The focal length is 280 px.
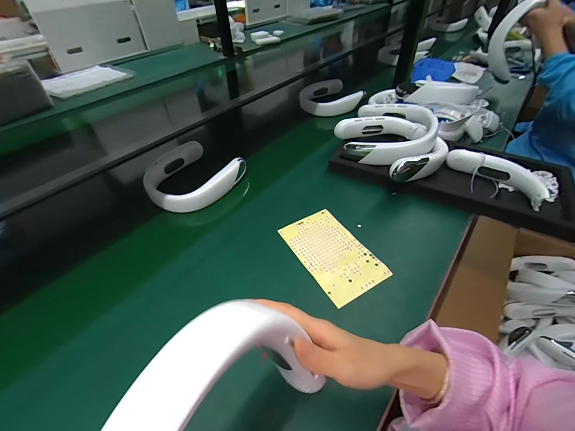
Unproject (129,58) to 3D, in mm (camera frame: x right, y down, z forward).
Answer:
(-804, -799, 1409)

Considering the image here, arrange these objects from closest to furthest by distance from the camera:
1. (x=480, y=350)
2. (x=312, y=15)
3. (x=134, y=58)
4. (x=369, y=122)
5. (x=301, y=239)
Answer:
1. (x=480, y=350)
2. (x=301, y=239)
3. (x=369, y=122)
4. (x=134, y=58)
5. (x=312, y=15)

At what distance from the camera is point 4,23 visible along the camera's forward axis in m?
1.72

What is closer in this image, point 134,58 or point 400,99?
point 400,99

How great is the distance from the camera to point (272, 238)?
0.52 meters

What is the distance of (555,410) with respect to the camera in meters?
0.24

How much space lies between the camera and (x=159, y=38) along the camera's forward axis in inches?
58.11

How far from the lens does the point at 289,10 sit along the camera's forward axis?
208.7 cm

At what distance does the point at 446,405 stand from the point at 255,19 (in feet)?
7.49

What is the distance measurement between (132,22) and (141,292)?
58.92 inches

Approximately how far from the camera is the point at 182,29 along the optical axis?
162.1 centimetres

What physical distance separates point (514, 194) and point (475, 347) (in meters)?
0.40

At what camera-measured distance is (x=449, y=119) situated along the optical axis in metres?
0.70

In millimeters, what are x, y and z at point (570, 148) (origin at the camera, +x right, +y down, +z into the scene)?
(924, -218, 901)

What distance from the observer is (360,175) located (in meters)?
0.65

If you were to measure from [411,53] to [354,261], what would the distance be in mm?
800

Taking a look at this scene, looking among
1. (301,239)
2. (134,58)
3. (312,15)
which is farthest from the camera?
(312,15)

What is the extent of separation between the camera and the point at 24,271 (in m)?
1.51

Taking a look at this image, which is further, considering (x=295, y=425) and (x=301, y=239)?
(x=301, y=239)

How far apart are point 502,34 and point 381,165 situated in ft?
2.05

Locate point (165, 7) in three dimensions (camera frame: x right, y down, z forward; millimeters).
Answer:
(-633, -1078, 1428)

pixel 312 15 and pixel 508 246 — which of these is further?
pixel 312 15

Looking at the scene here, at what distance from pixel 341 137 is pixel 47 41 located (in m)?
1.36
